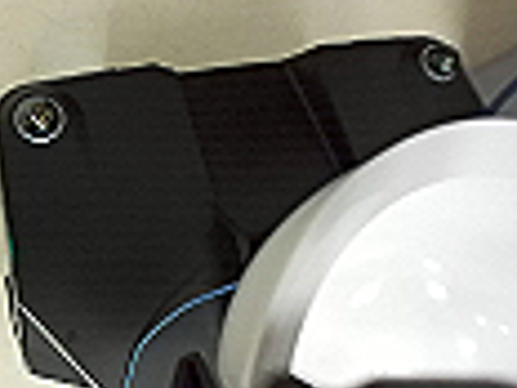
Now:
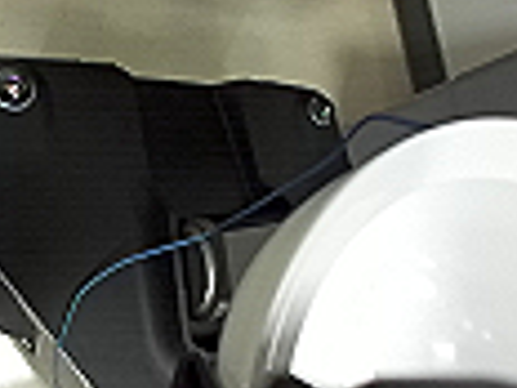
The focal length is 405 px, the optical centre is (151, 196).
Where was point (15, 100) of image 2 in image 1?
[43, 131]
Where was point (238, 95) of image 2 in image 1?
[316, 65]
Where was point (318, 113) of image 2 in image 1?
[436, 68]
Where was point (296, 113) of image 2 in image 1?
[403, 72]
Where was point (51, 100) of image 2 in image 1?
[83, 122]
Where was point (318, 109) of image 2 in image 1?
[436, 62]
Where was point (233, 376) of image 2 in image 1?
moved
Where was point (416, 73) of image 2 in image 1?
out of view
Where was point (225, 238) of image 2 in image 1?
hidden
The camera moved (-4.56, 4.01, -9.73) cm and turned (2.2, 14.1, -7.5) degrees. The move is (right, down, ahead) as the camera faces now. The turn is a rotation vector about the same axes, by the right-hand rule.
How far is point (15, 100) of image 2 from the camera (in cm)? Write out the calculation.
Match in image 1: (43, 131)
Lens distortion: small
Corrected for the turn = (43, 131) rotated by (-2.2, -14.1, 7.5) degrees = (-63, 119)
Shift in x = -63 - 15 = -78 px
Pixels from centre = -63 - 151 = -214 px
Depth = (focal length × move right - pixels from centre × move ahead) / shift = (405 × (-4.56) - (-214) × (-9.73)) / (-78) = (-1846.8 - 2082.22) / (-78) = -3929.02 / (-78) = 50.4 cm
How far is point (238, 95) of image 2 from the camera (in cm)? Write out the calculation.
Match in image 1: (316, 65)
Lens distortion: small
Corrected for the turn = (316, 65) rotated by (-2.2, -14.1, 7.5) degrees = (221, 105)
Shift in x = 221 - 238 = -17 px
Pixels from centre = 221 - 151 = 70 px
Depth = (focal length × move right - pixels from centre × move ahead) / shift = (405 × (-4.56) - 70 × (-9.73)) / (-17) = (-1846.8 - (-681.1)) / (-17) = -1165.7 / (-17) = 68.6 cm
